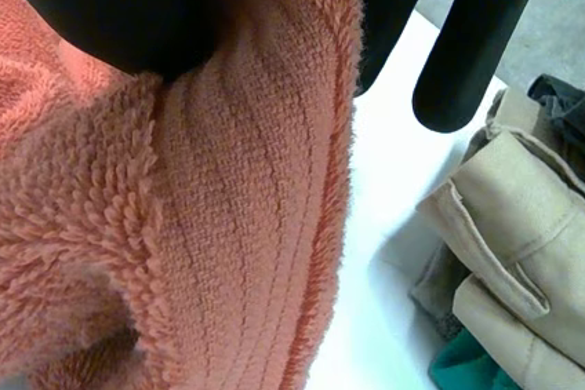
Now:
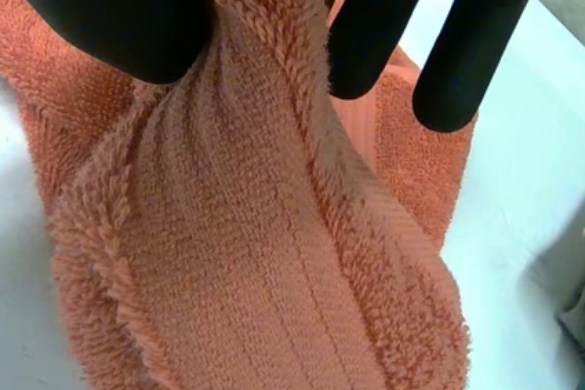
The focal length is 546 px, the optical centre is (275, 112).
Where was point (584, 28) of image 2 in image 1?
[436, 13]
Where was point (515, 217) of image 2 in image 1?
[364, 202]
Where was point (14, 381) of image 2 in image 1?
out of view
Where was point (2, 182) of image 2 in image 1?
out of view
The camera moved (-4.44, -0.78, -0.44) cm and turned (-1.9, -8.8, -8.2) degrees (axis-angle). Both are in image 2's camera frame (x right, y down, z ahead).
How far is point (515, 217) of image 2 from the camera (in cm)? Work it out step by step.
Same point in image 1: (364, 202)
Lens distortion: small
With the camera's turn undone = (364, 202) rotated by (1.9, 8.8, 8.2) degrees = (439, 205)
Disparity in x = 439 − 515 = -76 px
Pixels from centre = 439 − 275 = 164 px
Depth = (focal length × move right − pixels from centre × move ahead) ÷ disparity = (546 × (-4.44) − 164 × (-0.44)) ÷ (-76) = (-2424.24 − (-72.16)) ÷ (-76) = -2352.08 ÷ (-76) = 30.9 cm
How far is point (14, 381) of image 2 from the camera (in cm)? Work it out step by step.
Same point in image 1: out of view, so can't triangulate
Depth ≈ 13.2 cm
